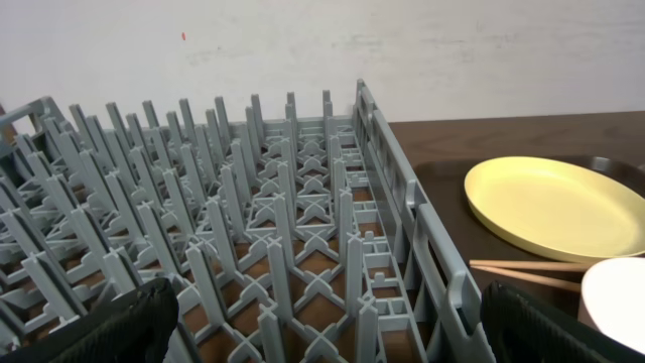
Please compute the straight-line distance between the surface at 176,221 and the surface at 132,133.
roughly 17.9 centimeters

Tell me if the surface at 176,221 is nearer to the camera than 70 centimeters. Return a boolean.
true

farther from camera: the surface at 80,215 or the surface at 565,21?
the surface at 565,21

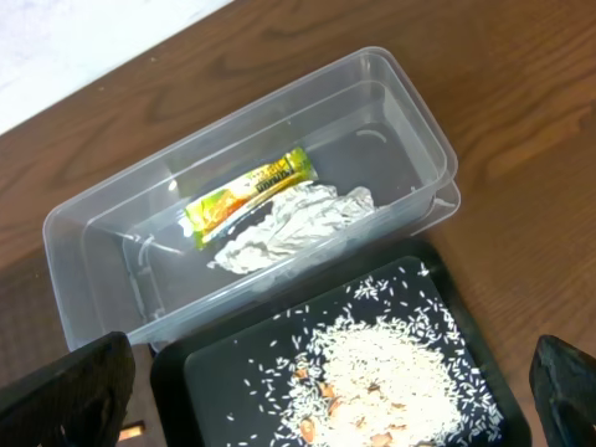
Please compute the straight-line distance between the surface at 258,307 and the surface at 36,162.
roughly 33.8 centimeters

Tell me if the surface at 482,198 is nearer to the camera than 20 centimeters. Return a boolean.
false

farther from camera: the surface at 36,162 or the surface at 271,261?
the surface at 36,162

